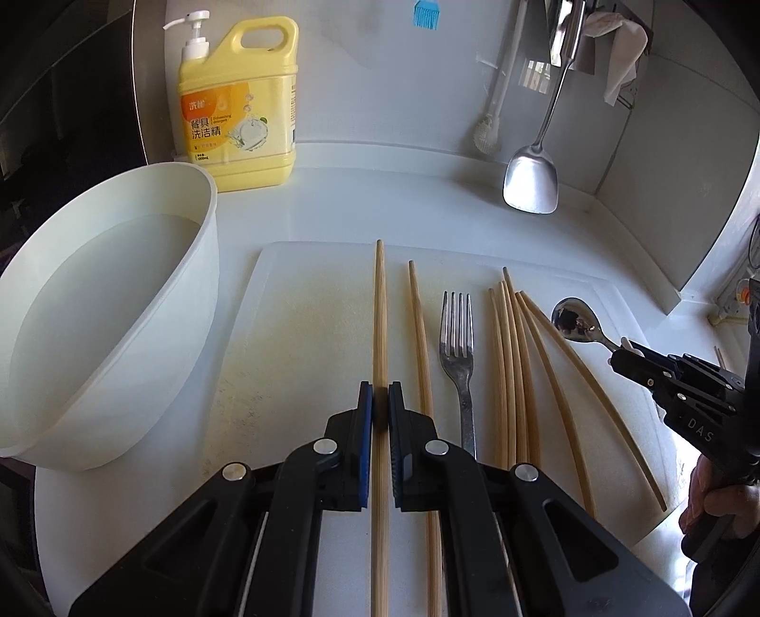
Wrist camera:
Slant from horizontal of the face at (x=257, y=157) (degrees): 89
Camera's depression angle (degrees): 48
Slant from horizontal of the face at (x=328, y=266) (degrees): 2
